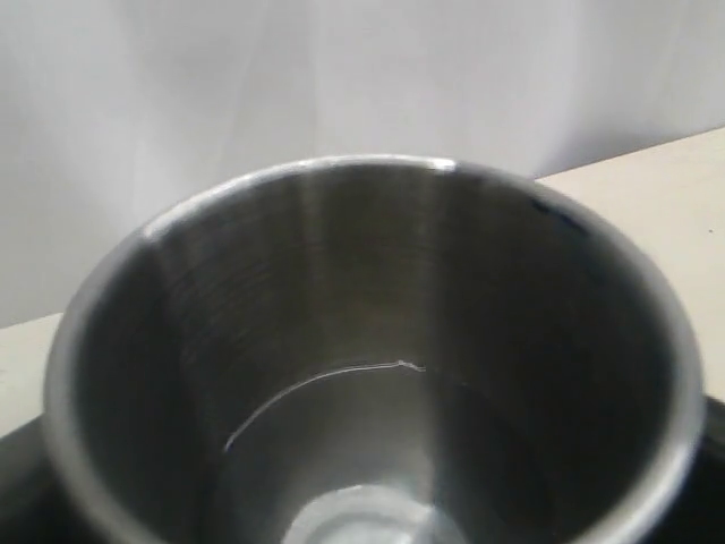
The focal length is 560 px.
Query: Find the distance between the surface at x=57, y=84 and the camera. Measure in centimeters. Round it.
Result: Approximately 21cm.
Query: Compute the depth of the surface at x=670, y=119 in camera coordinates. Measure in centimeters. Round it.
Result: Approximately 39cm.
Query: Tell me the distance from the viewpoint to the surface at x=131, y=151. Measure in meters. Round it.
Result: Approximately 0.24m.
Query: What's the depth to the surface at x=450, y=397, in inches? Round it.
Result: Approximately 5in.
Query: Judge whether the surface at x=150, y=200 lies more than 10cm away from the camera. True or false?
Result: True.
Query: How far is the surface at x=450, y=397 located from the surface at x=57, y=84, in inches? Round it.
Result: Approximately 7in.
